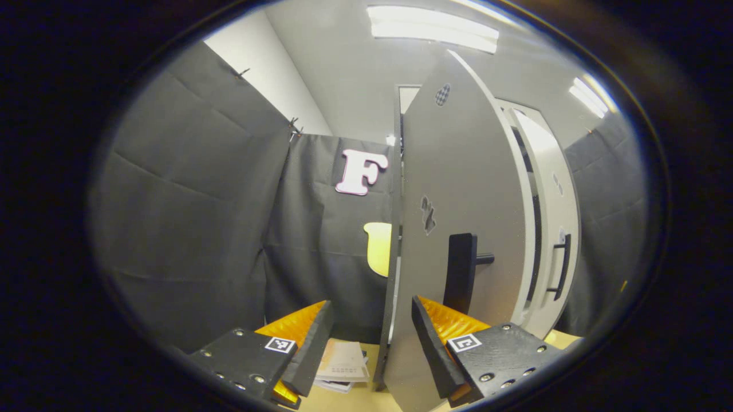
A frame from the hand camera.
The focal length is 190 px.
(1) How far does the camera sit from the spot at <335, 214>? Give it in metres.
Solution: 0.906 m
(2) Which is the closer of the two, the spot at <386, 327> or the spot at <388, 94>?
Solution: the spot at <386, 327>
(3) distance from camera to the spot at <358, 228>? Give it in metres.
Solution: 0.882 m
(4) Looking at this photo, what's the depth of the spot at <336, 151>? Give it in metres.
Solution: 1.069 m
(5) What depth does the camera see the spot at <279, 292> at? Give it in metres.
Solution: 0.758 m
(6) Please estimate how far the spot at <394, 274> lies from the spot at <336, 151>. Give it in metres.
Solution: 0.943 m
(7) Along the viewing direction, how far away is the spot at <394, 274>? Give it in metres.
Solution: 0.340 m
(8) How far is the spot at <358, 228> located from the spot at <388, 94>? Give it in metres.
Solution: 2.062 m
